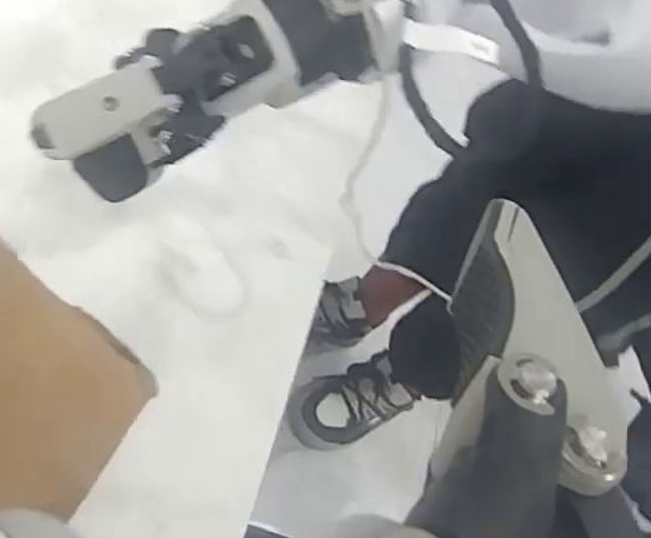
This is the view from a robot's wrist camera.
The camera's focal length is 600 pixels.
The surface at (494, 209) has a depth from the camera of 13.0 cm.
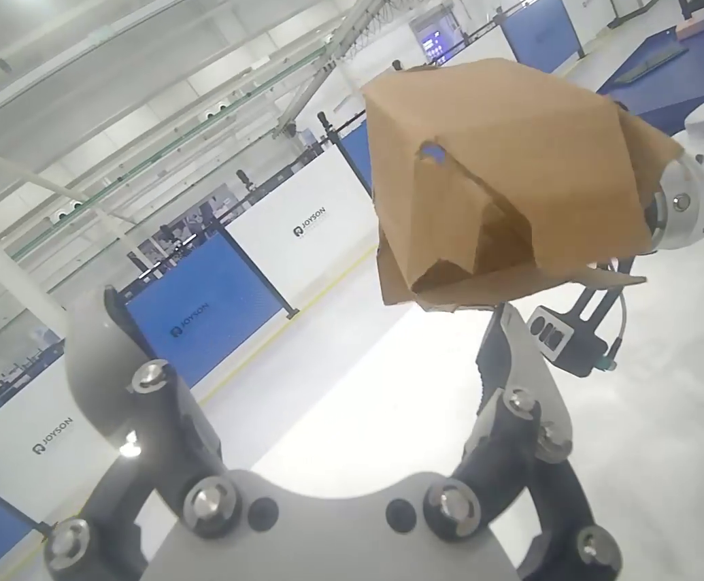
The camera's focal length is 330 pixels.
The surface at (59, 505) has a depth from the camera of 288.7 cm.
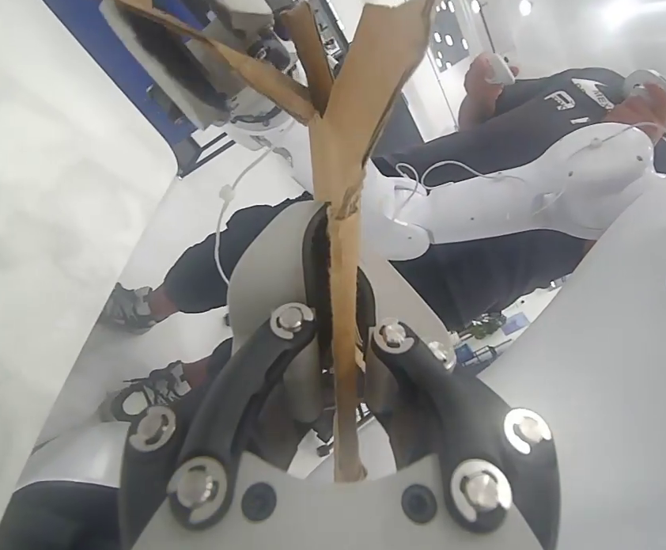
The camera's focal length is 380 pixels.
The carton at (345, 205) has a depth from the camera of 10.5 cm.
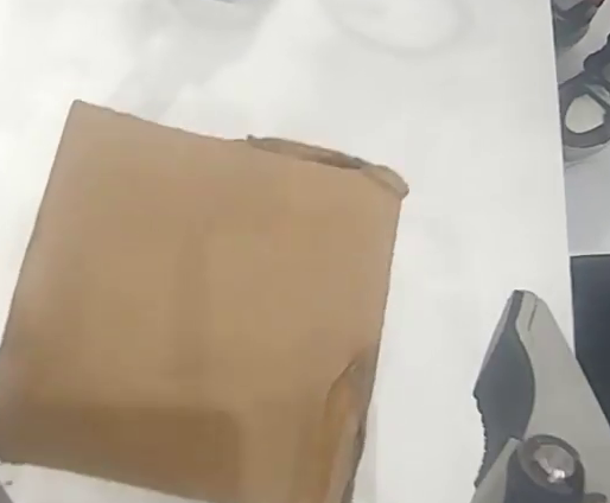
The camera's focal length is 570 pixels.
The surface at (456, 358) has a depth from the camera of 21.5 cm.
